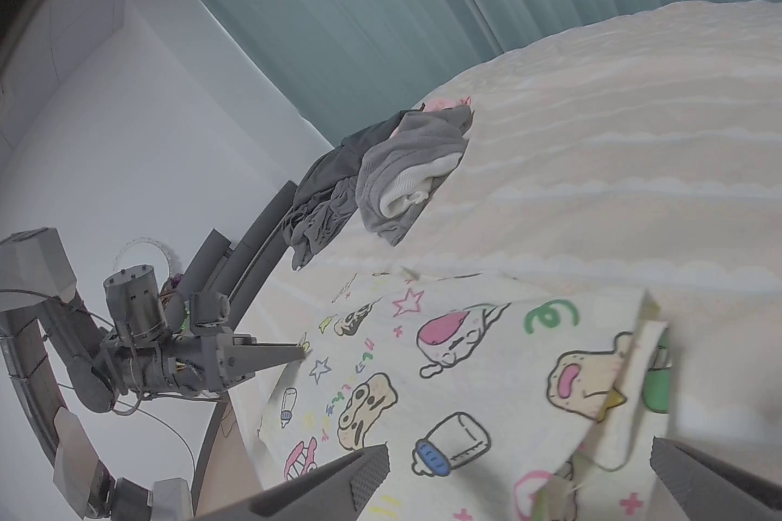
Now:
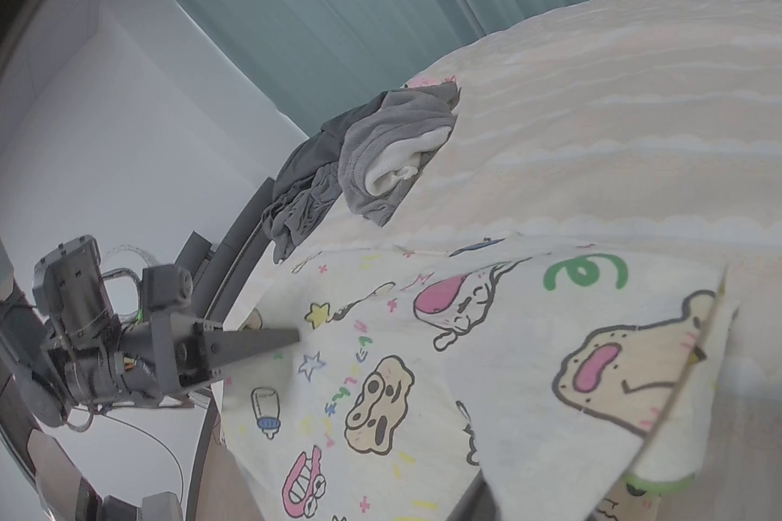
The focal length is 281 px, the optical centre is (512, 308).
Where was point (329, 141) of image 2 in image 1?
[349, 155]
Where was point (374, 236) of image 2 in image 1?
[386, 255]
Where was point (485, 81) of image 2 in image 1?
[497, 106]
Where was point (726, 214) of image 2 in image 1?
[693, 259]
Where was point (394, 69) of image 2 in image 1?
[413, 82]
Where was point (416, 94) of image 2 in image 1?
[430, 119]
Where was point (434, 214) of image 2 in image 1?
[440, 241]
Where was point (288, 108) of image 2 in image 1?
[311, 114]
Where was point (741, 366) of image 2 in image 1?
[685, 401]
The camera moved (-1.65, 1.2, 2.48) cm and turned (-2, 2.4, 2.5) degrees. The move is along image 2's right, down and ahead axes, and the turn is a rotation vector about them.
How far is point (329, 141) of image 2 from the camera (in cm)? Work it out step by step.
In image 1: (349, 155)
Lens distortion: too large to triangulate
Depth ≈ 48.8 cm
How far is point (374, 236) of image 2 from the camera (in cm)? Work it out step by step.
In image 1: (386, 255)
Lens distortion: too large to triangulate
Depth ≈ 30.1 cm
